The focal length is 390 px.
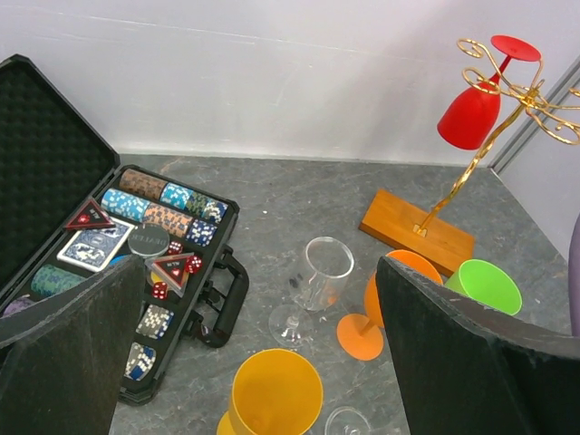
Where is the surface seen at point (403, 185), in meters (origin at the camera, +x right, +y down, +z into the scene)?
(0.251, -0.071, 0.886)

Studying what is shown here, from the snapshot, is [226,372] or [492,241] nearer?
[226,372]

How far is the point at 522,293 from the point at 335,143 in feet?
1.546

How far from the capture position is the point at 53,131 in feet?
1.844

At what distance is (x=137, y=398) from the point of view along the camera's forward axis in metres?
0.430

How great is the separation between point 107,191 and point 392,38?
1.852ft

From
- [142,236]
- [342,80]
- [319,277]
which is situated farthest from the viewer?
[342,80]

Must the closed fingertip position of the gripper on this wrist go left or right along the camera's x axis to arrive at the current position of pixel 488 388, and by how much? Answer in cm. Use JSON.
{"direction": "right", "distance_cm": 4.9}

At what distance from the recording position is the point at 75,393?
0.295ft

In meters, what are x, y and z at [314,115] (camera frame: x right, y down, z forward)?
(0.048, -0.210, 0.810)

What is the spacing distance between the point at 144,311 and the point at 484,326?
0.467m

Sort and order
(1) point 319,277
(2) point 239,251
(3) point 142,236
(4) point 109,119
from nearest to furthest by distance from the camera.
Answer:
(1) point 319,277, (3) point 142,236, (2) point 239,251, (4) point 109,119

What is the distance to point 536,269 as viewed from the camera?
811 millimetres

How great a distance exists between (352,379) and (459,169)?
0.644 meters

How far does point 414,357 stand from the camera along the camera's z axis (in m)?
0.114

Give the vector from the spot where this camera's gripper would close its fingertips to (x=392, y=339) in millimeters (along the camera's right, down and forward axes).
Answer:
(45, 21, -17)

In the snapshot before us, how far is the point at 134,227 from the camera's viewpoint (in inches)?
21.77

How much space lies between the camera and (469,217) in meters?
0.870

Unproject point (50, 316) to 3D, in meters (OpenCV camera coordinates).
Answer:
(-0.055, 0.023, 0.086)

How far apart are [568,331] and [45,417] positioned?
2.836ft

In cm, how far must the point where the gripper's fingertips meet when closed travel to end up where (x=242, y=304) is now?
43.7

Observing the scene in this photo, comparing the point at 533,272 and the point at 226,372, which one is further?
the point at 533,272

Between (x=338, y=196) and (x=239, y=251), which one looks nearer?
(x=239, y=251)

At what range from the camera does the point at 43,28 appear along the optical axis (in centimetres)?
56.7

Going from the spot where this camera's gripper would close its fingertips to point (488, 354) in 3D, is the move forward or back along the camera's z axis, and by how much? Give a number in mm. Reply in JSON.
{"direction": "back", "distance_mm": 71}

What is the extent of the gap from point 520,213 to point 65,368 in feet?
3.367

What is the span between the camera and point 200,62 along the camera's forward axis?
669 millimetres
